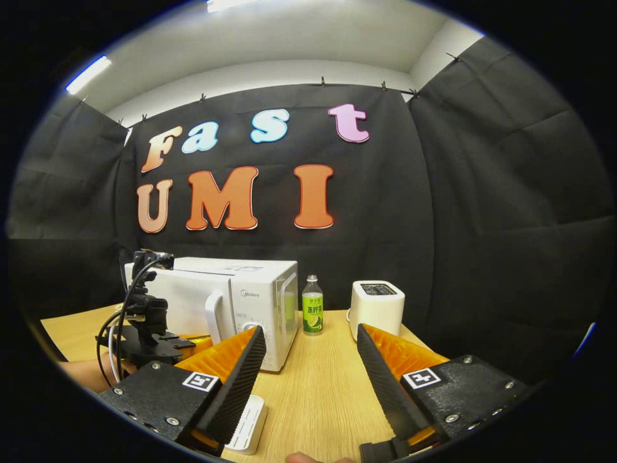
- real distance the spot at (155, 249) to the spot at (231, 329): 80.9 cm
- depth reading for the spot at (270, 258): 80.2 cm
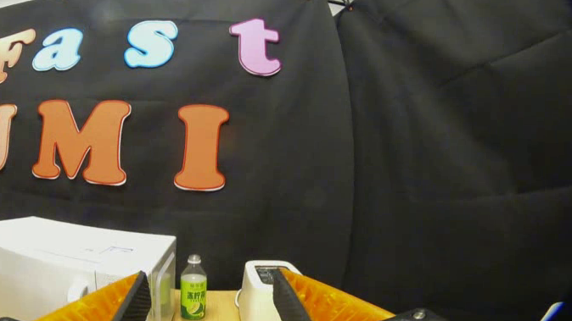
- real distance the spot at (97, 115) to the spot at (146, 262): 61.1 cm
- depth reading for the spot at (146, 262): 35.1 cm
